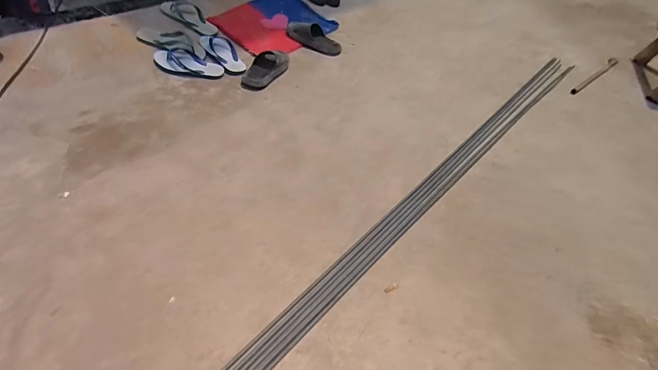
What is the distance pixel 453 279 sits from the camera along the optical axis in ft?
2.858

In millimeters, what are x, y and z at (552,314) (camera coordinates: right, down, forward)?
(474, 280, 856)

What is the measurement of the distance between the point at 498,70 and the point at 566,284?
3.928 feet

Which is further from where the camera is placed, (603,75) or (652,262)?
(603,75)

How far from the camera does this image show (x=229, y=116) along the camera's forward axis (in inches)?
48.50

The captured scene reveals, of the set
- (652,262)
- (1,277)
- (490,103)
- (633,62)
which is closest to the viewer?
(1,277)

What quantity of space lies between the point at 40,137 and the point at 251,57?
32.92 inches

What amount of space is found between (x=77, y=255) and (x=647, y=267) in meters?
1.361

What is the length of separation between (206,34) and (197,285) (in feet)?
3.908

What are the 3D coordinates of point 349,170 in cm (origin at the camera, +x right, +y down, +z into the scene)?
(5.0, -4.0, 107.2)

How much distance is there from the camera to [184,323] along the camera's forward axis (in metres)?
0.671

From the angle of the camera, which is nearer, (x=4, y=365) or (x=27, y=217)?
(x=4, y=365)

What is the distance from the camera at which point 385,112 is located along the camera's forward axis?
1379 mm

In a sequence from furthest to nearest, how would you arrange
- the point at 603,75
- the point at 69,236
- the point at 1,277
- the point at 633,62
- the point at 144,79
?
1. the point at 633,62
2. the point at 603,75
3. the point at 144,79
4. the point at 69,236
5. the point at 1,277

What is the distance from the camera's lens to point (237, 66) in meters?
1.464

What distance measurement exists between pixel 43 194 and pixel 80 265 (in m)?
0.264

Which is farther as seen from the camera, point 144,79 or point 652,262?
point 144,79

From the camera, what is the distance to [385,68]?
169.0cm

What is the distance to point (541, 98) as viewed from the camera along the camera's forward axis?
1.658 meters

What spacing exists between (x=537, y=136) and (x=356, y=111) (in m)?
0.631

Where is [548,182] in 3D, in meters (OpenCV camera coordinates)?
(0.654, -0.004, 1.219)

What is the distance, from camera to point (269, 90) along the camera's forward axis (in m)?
1.366

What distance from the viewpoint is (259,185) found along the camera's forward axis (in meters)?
0.988
